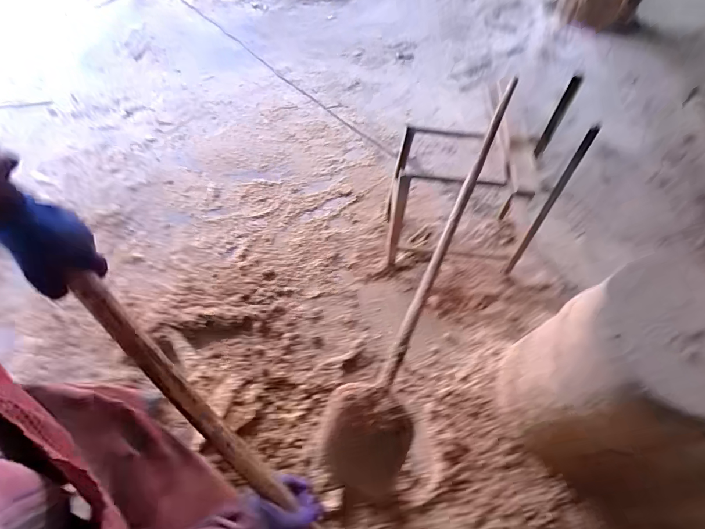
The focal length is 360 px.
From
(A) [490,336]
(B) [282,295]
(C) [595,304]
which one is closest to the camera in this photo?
(C) [595,304]

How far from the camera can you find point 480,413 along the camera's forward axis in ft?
3.96

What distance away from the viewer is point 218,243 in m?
1.74

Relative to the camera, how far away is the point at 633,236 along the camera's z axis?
1.68 m

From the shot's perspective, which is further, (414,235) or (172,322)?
(414,235)

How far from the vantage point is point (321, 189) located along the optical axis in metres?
1.95

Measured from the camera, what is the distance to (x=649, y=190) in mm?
1823

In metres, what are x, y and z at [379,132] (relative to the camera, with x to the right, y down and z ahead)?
(0.167, -0.827, 2.262)

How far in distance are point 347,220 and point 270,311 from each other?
60.6 cm

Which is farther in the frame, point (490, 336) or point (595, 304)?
point (490, 336)

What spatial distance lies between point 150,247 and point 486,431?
5.459 feet

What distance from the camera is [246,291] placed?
1.55m

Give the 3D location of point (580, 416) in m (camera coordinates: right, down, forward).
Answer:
(0.505, 0.336, 0.799)

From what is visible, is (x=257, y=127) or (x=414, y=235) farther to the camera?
(x=257, y=127)

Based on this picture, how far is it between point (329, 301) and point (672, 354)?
1089mm

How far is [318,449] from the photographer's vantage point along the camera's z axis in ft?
3.82

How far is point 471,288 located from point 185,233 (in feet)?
4.51

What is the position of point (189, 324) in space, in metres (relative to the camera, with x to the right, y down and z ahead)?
(-0.655, 0.241, 1.450)

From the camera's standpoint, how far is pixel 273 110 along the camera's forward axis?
97.75 inches

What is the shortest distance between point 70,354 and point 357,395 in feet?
4.01

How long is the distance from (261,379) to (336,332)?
1.072ft

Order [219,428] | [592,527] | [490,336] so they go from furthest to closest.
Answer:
[490,336], [592,527], [219,428]

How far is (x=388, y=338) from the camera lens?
1.40 metres
